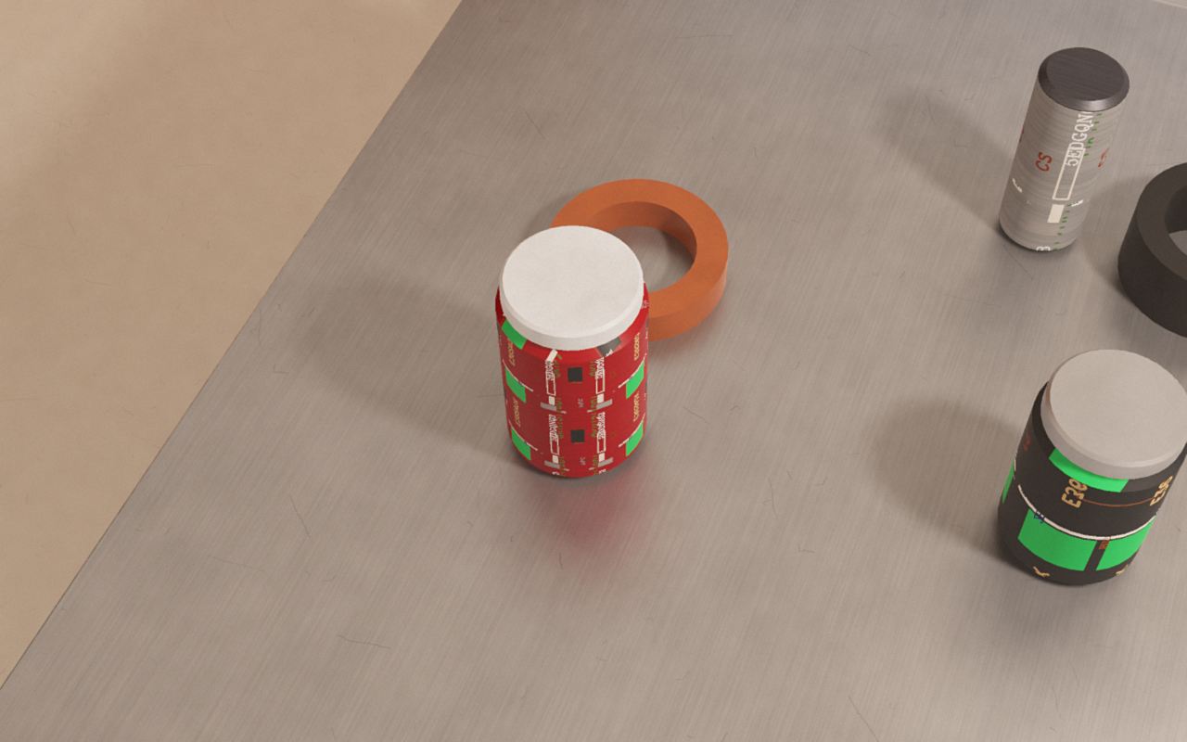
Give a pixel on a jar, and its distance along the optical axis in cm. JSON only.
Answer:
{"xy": [573, 350], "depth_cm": 86.0}

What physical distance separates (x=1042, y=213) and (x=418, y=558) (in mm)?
442

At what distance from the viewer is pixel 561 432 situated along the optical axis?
917mm

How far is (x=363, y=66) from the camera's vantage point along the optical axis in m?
2.074

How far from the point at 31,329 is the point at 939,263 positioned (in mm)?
1157

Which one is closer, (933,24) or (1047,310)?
(1047,310)

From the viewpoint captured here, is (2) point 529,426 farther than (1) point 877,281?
No

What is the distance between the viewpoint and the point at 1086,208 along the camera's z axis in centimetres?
103.1

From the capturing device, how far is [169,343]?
1.819 metres

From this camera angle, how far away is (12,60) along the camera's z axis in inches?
82.28

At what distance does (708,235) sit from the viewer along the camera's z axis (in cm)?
103.7

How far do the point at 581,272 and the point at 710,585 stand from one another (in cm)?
19.2

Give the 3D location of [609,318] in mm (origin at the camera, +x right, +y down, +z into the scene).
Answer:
(8, -27, 855)

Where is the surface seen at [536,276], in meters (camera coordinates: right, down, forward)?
(-0.030, -0.050, 0.872)

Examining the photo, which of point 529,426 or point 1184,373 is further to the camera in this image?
point 1184,373

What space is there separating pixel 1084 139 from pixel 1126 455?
235 millimetres

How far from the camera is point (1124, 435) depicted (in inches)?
32.48

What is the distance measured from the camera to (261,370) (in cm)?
101.0
